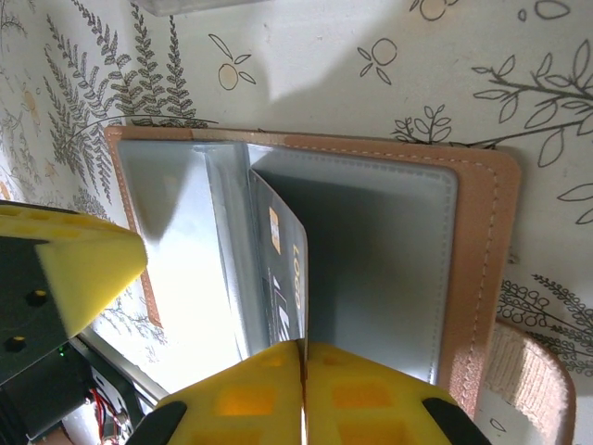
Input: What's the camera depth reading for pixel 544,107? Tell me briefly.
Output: Close to 0.066 metres.
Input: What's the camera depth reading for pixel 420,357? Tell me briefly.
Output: Close to 0.095 metres.
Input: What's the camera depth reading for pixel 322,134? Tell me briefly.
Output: Close to 0.098 metres.
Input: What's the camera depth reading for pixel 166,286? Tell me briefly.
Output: Close to 0.167 metres.
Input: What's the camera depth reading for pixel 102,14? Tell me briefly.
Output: Close to 0.141 metres.
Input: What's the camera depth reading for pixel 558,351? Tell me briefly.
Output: Close to 0.080 metres.
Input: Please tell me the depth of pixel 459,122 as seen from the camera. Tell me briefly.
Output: 0.076 metres.
